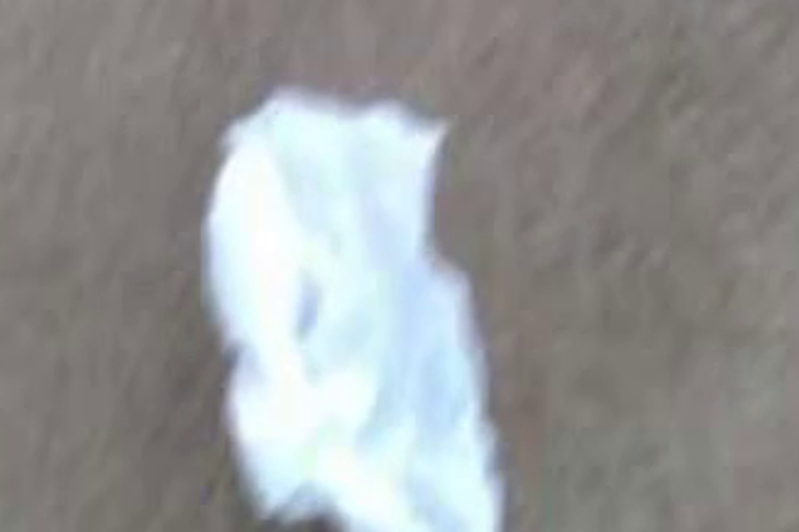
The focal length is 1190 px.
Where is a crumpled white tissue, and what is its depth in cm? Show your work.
Pixel: (353, 357)
Edges: (229, 383), (480, 344)
Size in the image = sqrt((480 - 229)**2 + (383 - 344)**2) = 254 px
True size ~ 4.1 cm
Depth = focal length * true size / size in the image = 1190 * 4.1 / 254 = 19.2 cm
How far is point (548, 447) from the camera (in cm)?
20.4
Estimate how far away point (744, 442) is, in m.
0.20
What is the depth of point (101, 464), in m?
0.21
